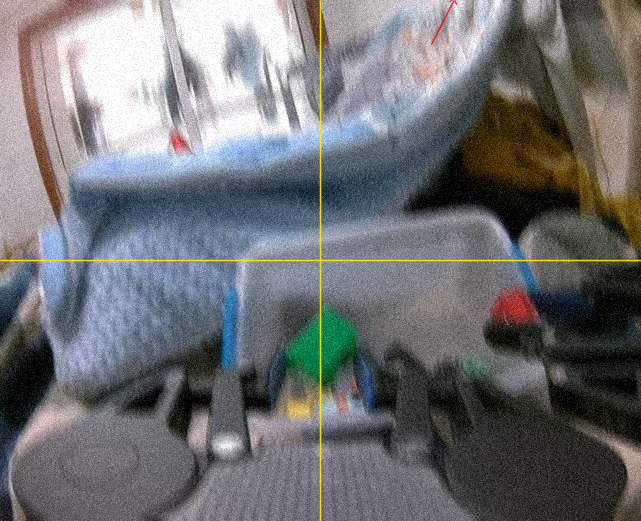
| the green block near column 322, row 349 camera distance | 131 millimeters |
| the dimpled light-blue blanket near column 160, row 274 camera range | 319 millimeters |
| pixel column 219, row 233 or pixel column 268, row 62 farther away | pixel column 268, row 62 |
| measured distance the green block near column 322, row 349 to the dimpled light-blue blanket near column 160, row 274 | 262 millimeters |
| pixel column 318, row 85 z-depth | 1096 millimeters |
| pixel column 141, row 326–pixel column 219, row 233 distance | 139 millimeters |
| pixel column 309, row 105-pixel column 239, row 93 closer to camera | pixel column 309, row 105 |
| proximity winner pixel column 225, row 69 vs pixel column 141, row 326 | pixel column 141, row 326 |
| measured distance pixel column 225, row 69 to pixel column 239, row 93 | 275 millimeters |
